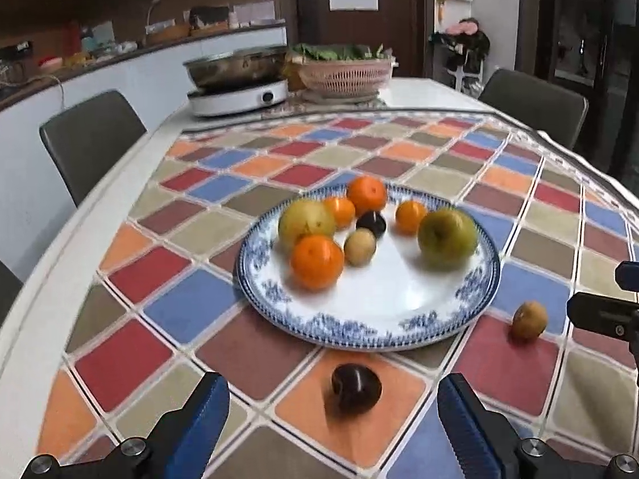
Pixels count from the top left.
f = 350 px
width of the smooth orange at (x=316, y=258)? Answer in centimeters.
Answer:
~3.8 cm
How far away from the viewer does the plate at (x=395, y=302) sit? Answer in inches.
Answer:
~9.8 in
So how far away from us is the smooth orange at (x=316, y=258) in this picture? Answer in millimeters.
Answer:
~244 mm
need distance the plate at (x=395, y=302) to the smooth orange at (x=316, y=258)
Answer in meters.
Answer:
~0.065 m
